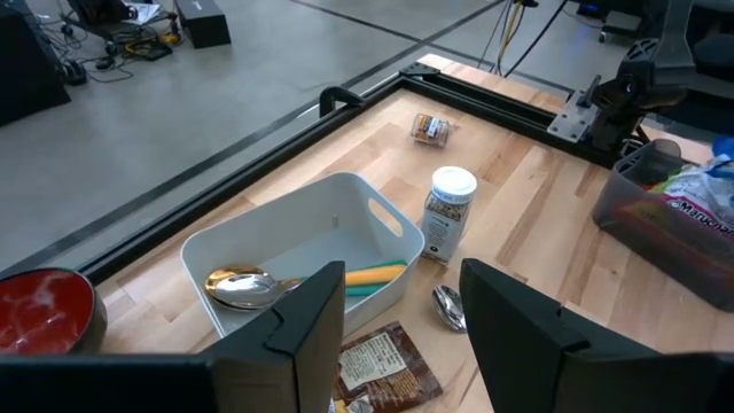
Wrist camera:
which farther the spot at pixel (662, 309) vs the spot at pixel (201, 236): the spot at pixel (662, 309)
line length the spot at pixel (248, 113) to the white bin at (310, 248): 1985 mm
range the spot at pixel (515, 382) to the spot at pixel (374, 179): 463 mm
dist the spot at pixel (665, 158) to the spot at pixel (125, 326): 684 mm
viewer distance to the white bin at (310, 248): 432 mm
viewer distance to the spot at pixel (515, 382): 75 mm
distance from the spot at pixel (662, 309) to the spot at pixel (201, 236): 484 mm
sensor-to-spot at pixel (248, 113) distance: 2201 mm
